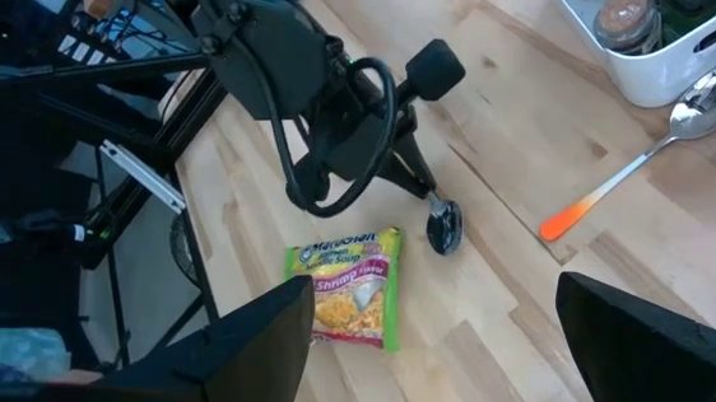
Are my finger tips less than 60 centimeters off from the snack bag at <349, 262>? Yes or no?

Yes.

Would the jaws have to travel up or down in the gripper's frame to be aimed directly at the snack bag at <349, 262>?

Down.

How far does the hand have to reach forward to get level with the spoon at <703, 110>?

19.2 centimeters.

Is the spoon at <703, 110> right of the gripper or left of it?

Right.

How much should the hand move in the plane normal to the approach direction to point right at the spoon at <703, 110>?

Right 19.0 centimeters, then up 3.2 centimeters.

